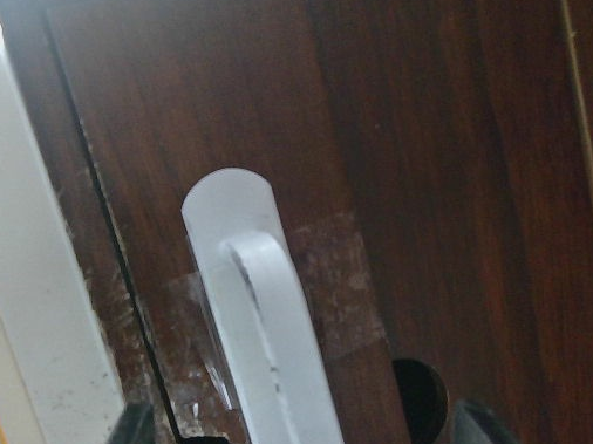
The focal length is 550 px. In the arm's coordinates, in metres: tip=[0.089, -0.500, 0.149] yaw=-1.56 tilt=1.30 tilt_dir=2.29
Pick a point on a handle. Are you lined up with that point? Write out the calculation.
Handle: at (249, 275)
Going straight down, the gripper lands at: (302, 403)
Error right in the image ≈ -0.025 m
Error up in the image ≈ 0.033 m
Image right, in the arm's axes = (cos(yaw), sin(yaw)) = (cos(-1.56), sin(-1.56)) = (0.011, -1.000)
Image up, in the arm's axes = (-sin(yaw), cos(yaw)) = (1.000, 0.011)
Move = error right * image right + error up * image up = -0.025 * (0.011, -1.000) + 0.033 * (1.000, 0.011) = (0.033, 0.025) m
Target = tip + move = (0.089, -0.500) + (0.033, 0.025) = (0.122, -0.475) m
Length of the move = sqrt(0.033^2 + 0.025^2) = 0.041 m
Lined up (within 0.02 m)? 0.041 >= 0.02, so no
